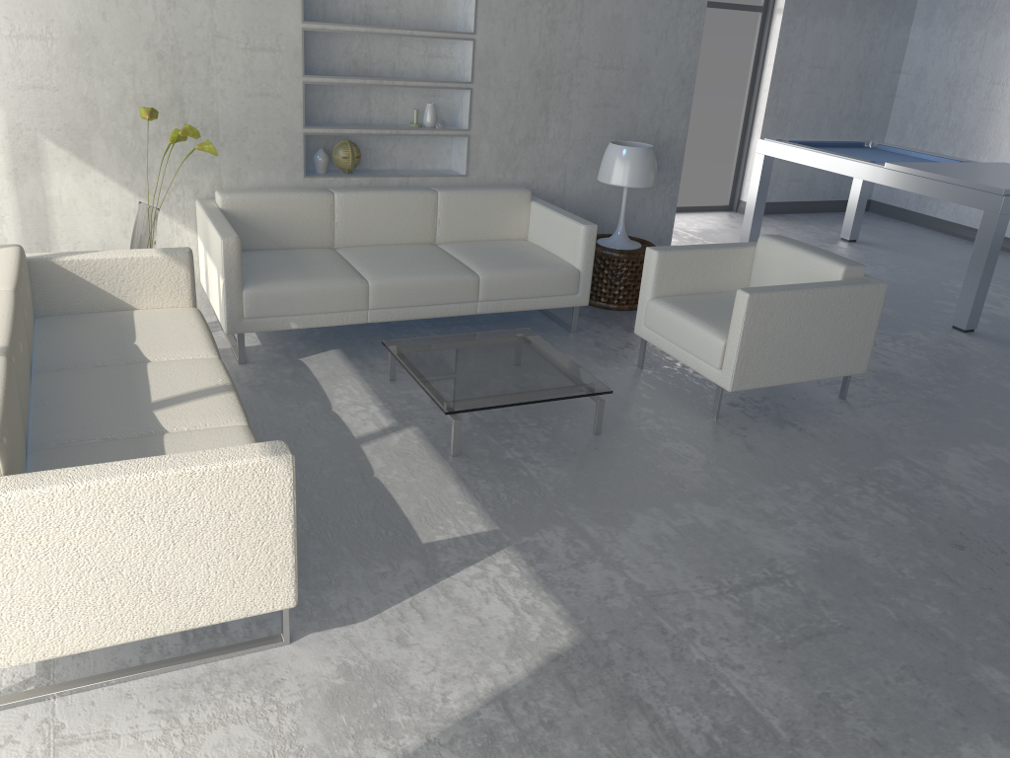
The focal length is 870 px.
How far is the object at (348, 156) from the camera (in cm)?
475.6
